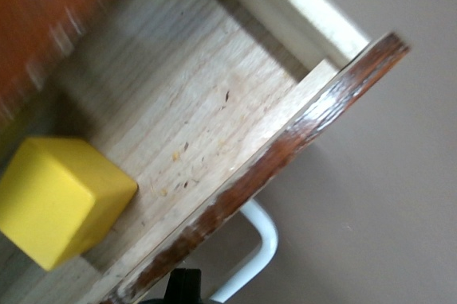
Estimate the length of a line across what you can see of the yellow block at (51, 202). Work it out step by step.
Real size: about 6.1 cm
Endpoints: (17, 246), (95, 149)
Apparent size = sqrt((95 - 17)^2 + (246 - 149)^2) = 124 px
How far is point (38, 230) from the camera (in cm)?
13.9
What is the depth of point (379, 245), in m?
0.282
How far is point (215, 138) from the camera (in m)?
0.166
